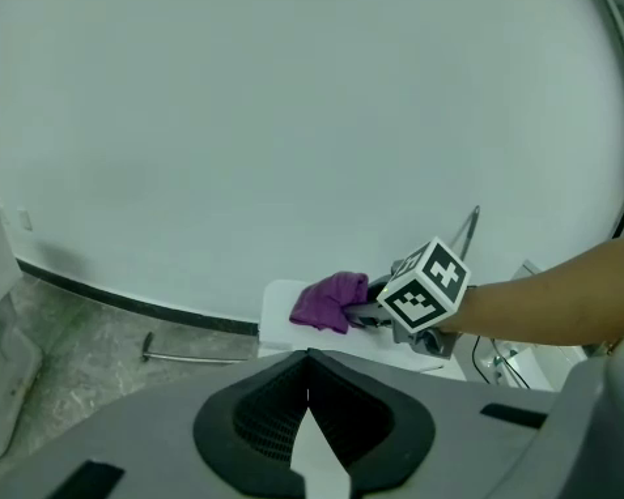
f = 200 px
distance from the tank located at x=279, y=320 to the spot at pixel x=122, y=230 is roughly 62.7 cm
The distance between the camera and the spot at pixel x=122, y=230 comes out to 49.7 cm.
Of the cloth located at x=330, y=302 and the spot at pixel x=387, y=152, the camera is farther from the spot at pixel x=387, y=152.
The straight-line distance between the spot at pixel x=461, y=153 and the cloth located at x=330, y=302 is 60.7 cm.
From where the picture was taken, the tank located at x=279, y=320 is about 31.9 cm away.
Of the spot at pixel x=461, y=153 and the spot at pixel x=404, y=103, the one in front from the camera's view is the spot at pixel x=404, y=103.
